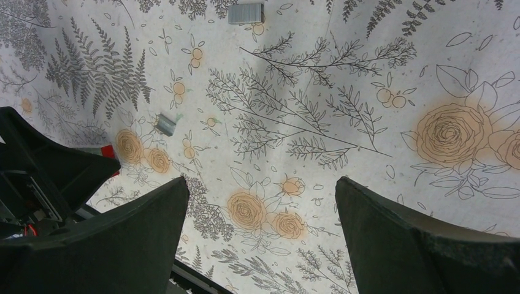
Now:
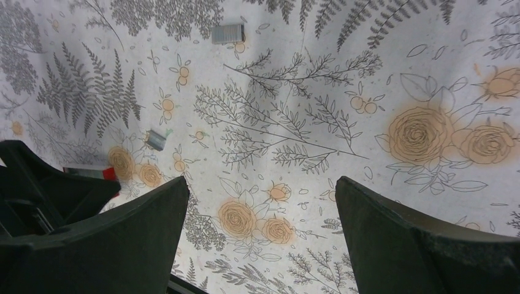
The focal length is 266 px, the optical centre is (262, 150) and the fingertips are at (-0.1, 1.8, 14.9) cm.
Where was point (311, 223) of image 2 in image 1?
[324, 220]
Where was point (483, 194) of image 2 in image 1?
[518, 202]
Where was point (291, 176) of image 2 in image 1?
[306, 170]
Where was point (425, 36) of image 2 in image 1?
[470, 23]
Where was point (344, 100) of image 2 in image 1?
[370, 92]
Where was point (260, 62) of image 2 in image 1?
[280, 46]
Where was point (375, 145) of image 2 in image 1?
[400, 142]
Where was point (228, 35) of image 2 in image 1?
[246, 15]
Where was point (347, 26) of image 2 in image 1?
[380, 9]
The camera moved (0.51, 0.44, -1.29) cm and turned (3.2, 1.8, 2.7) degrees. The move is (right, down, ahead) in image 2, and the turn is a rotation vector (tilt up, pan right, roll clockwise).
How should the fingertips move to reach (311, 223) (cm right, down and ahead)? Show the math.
Match in image 1: (324, 220)
Lens distortion: small
With the camera's turn undone = (324, 220) rotated by (-3.2, -1.8, -2.7) degrees = (320, 233)
Parallax in y = 233 - 223 = 10 px
Pixels from centre = 233 - 150 = 83 px
Depth = (focal length * move down - pixels from centre * move ahead) / parallax = (266 * 0.44 - 83 * (-1.29)) / 10 = (117.04 - (-107.07)) / 10 = 224.11 / 10 = 22.4 cm
Right of the camera = (x - centre x) * depth / focal length = (311 - 262) * 22.4 / 266 = 4.1 cm
Down from the camera = (y - centre y) * depth / focal length = (223 - 150) * 22.4 / 266 = 6.1 cm
From the fingertips = (right, down, depth) - fingertips = (4.1, 6.1, 22.4) - (-0.1, 1.8, 14.9) = (4.2, 4.3, 7.5) cm
Between the fingers? no
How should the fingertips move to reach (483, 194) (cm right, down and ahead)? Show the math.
Match in image 1: (518, 202)
Lens distortion: small
With the camera's turn undone = (518, 202) rotated by (-3.2, -1.8, -2.7) degrees = (508, 204)
Parallax in x = 508 - 483 = 25 px
Pixels from centre = 508 - 262 = 246 px
Depth = (focal length * move right - pixels from centre * move ahead) / parallax = (266 * 0.51 - 246 * (-1.29)) / 25 = (135.66 - (-317.34)) / 25 = 453 / 25 = 18.1 cm
Right of the camera: about 15.3 cm
Down from the camera: about 3.1 cm
From the fingertips = (right, down, depth) - fingertips = (15.3, 3.1, 18.1) - (-0.1, 1.8, 14.9) = (15.4, 1.3, 3.2) cm
Between the fingers? no
